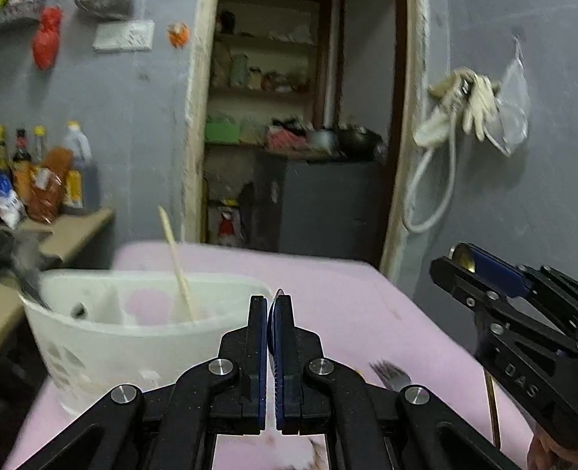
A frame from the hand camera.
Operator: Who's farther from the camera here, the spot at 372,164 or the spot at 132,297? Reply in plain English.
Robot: The spot at 372,164 is more distant.
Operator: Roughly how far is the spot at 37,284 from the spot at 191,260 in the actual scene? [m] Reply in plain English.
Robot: The distance is about 0.35 m.
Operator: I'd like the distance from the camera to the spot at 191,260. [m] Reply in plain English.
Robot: 0.51 m from the camera.
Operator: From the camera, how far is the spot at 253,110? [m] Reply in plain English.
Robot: It's about 2.04 m away.
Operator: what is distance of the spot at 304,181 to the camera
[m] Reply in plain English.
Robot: Its depth is about 1.29 m.
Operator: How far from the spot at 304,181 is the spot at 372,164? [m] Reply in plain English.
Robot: It's about 0.35 m.
